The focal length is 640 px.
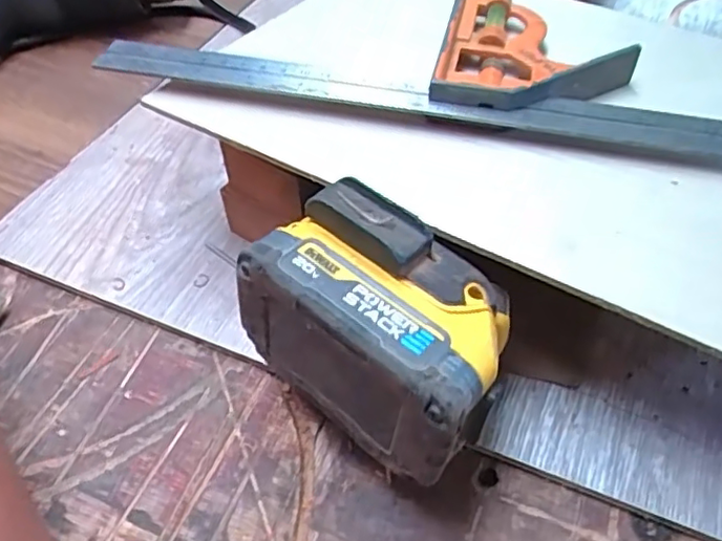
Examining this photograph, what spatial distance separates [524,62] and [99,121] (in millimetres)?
292

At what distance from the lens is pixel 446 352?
8.31 inches

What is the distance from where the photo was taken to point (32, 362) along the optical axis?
0.319 meters

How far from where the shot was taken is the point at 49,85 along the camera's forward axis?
0.467 metres

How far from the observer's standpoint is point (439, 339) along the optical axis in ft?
0.704

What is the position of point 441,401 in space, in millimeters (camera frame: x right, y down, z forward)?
(25, 41, 200)

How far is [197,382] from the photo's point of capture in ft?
1.016

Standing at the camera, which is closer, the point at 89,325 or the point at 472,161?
the point at 472,161

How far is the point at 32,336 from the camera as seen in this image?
1.091ft

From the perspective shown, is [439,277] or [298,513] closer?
[439,277]

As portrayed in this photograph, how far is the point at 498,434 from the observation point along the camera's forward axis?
0.276 metres

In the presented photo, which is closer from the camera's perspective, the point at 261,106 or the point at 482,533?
the point at 482,533

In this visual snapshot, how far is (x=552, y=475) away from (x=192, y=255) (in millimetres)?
214

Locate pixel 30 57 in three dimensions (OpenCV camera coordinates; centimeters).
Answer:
(-25.6, -16.5, 48.8)

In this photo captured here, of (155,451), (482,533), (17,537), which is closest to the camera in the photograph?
(17,537)

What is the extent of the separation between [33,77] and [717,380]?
48.7 centimetres

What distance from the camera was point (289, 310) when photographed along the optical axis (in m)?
0.230

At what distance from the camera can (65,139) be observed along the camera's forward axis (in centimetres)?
42.4

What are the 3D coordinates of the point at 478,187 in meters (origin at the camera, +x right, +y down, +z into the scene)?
(0.056, -0.040, 0.302)

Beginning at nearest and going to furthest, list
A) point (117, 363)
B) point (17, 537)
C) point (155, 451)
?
point (17, 537)
point (155, 451)
point (117, 363)

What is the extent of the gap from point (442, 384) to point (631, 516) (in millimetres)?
118

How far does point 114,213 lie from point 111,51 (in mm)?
106

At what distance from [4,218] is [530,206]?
299 millimetres
